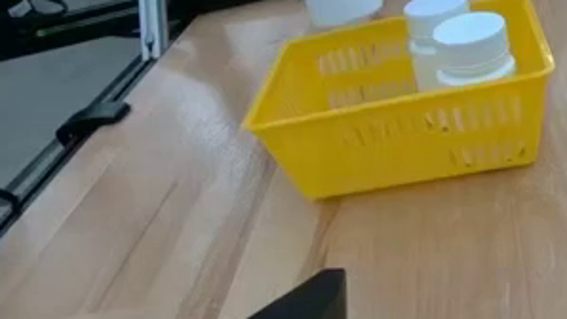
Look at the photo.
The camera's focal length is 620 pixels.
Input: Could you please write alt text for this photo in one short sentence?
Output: A yellow plastic basket holding white containers sits on a wooden surface.
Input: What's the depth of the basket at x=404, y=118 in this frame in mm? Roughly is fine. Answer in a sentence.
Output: By my estimate, the basket at x=404, y=118 is 294 millimeters from the camera.
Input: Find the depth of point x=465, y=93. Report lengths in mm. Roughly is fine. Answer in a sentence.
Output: The picture puts point x=465, y=93 at a depth of 279 millimeters.
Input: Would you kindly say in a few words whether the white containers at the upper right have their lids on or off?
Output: Lids on
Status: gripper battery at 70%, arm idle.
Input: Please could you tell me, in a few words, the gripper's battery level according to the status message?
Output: 70%
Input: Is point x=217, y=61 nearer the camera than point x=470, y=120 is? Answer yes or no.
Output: no
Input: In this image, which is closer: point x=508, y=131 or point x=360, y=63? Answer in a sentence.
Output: Between point x=508, y=131 and point x=360, y=63, the one that comes first in depth is point x=508, y=131.
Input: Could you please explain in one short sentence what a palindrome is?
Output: A palindrome is a word or phrase that reads the same forwards and backwards.
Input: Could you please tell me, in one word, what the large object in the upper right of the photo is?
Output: Basket
